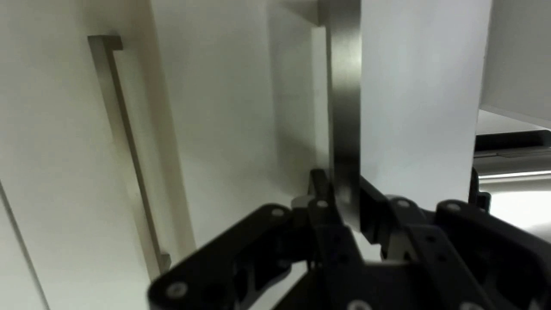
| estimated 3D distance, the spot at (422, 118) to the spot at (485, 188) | 74.8 cm. |
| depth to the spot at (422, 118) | 18.3 cm. |
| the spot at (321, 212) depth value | 12.2 cm. |
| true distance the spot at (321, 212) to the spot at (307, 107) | 7.7 cm. |
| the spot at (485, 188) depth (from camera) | 78.4 cm. |
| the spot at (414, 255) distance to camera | 9.1 cm. |
